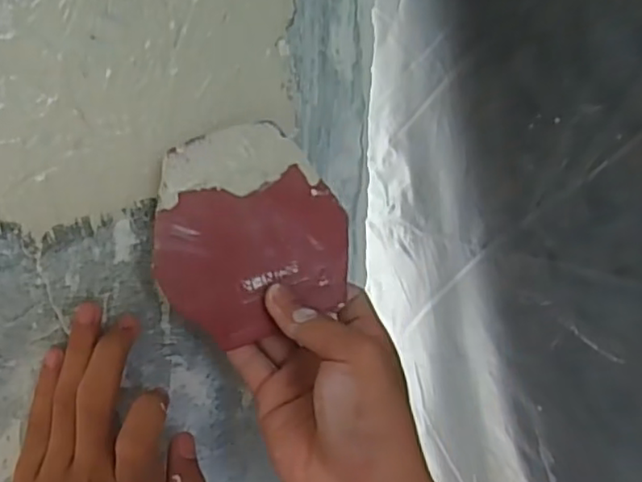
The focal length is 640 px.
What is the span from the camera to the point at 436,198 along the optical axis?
47.2 cm

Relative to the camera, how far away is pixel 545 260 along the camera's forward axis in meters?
0.42

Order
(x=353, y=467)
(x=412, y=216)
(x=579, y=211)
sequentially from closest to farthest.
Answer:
1. (x=353, y=467)
2. (x=579, y=211)
3. (x=412, y=216)

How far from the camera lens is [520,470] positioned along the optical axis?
0.49m

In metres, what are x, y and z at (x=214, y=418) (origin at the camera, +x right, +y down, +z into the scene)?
(-0.062, 0.104, 0.362)

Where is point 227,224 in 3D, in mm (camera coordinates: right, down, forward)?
(-46, -8, 310)

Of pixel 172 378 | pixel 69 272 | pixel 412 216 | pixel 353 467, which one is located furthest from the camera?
pixel 412 216

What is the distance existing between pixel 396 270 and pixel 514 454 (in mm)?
167

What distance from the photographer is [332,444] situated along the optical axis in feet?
0.88

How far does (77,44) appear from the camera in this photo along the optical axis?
0.28 meters

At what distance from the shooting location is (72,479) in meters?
0.28

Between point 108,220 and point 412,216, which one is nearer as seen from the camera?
point 108,220

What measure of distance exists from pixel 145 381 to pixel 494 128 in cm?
26.0

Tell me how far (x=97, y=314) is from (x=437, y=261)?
273 millimetres

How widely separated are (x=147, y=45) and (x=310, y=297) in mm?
145

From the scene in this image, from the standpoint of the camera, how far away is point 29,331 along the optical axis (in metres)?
0.30

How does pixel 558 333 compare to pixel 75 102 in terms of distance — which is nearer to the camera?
pixel 75 102

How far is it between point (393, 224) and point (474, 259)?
85 mm

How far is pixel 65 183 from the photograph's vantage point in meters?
0.29

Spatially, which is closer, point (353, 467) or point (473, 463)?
point (353, 467)

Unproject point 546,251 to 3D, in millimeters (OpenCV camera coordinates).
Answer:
(137, 8, 417)

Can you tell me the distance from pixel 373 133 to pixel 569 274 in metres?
0.18

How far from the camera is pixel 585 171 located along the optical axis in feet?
1.25
